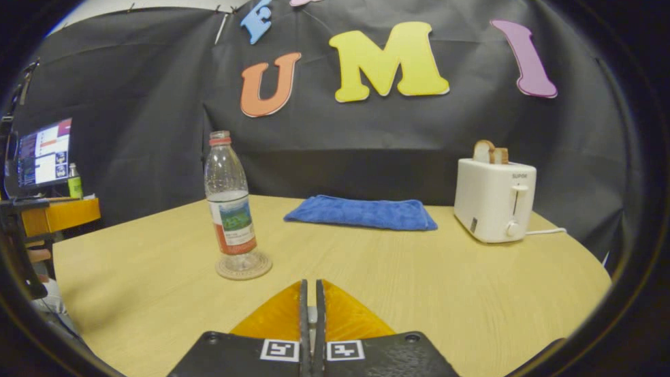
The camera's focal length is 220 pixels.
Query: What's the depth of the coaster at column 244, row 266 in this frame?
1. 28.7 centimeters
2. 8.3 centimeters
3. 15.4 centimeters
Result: 1. 28.7 centimeters
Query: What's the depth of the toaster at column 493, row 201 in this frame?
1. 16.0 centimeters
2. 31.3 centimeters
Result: 2. 31.3 centimeters
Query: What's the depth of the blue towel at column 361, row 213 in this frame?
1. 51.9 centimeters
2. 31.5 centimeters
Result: 1. 51.9 centimeters
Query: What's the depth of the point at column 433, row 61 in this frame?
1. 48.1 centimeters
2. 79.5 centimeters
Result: 1. 48.1 centimeters
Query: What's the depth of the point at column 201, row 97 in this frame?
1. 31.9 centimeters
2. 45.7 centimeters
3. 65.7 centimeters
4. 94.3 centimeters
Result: 4. 94.3 centimeters
